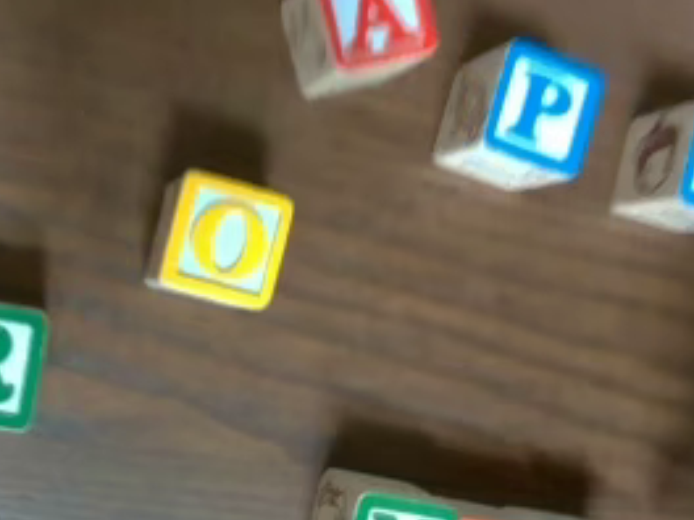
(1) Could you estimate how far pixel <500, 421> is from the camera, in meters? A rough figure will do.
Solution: About 0.28m.
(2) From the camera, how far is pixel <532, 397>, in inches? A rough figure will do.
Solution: About 11in.
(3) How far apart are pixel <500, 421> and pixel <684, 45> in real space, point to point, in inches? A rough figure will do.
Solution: About 5in.
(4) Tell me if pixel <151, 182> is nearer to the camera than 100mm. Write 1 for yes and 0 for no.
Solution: 0
